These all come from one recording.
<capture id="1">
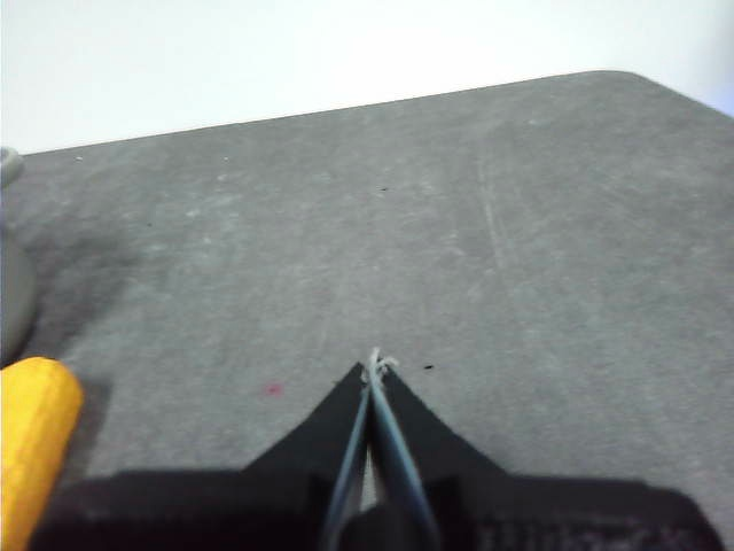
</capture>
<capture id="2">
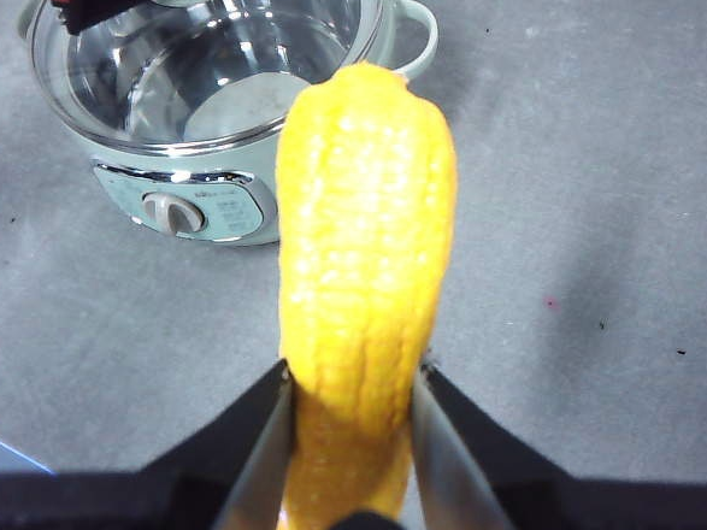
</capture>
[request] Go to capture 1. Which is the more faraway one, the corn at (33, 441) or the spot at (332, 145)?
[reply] spot at (332, 145)
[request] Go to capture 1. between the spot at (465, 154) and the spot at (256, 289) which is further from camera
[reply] spot at (465, 154)
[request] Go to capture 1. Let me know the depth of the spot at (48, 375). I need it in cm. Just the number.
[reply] 27.3
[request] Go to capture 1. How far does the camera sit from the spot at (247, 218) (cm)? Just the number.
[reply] 47.4
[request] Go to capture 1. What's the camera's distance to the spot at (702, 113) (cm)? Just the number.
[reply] 55.7
